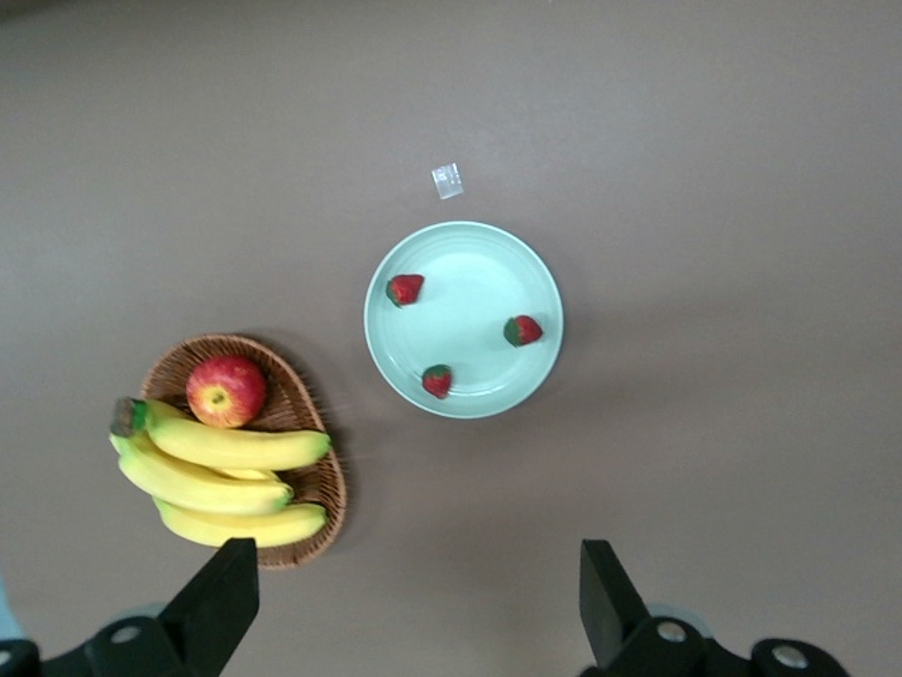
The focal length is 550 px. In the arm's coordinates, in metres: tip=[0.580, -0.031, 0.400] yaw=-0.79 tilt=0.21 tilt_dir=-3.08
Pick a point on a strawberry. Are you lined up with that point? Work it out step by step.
Strawberry: pixel (522, 330)
Where the gripper would land: (500, 309)
Gap right in the image ≈ 0.023 m
Gap up in the image ≈ -0.014 m
Image right, in the arm's axes = (cos(yaw), sin(yaw)) = (cos(-0.79), sin(-0.79)) = (0.704, -0.710)
Image up, in the arm's axes = (-sin(yaw), cos(yaw)) = (0.710, 0.704)
Move = gap right × image right + gap up × image up = 0.023 × (0.704, -0.710) + (-0.014) × (0.710, 0.704) = (0.006, -0.026) m
New position = tip + move = (0.580, -0.031) + (0.006, -0.026) = (0.586, -0.057) m
Distance to move = √(0.006² + (-0.026)²) = 0.027 m
Lined up (within 0.02 m)? 0.027 ≥ 0.02, so no
